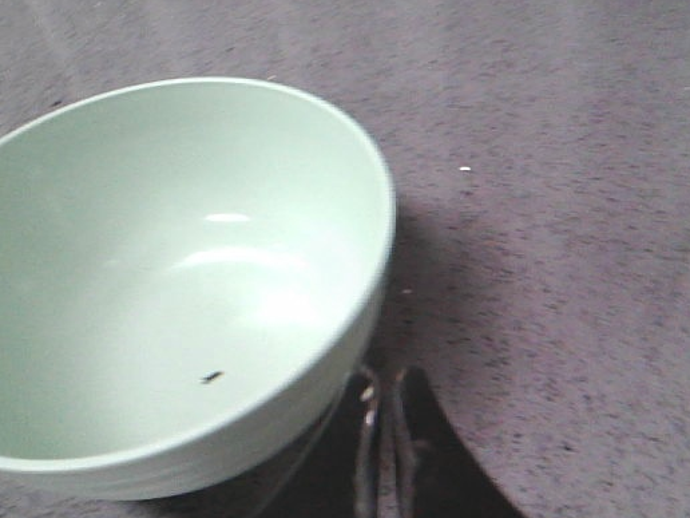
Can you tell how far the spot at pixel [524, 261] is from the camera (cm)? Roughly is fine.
The depth is 34 cm.
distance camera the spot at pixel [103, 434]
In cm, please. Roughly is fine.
Somewhere near 28 cm.
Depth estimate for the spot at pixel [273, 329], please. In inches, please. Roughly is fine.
The depth is 12 in.
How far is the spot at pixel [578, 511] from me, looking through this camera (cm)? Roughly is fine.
Roughly 25 cm from the viewpoint.
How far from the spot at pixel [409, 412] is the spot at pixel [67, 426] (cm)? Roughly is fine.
That's roughly 22 cm.
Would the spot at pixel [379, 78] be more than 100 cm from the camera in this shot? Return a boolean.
False
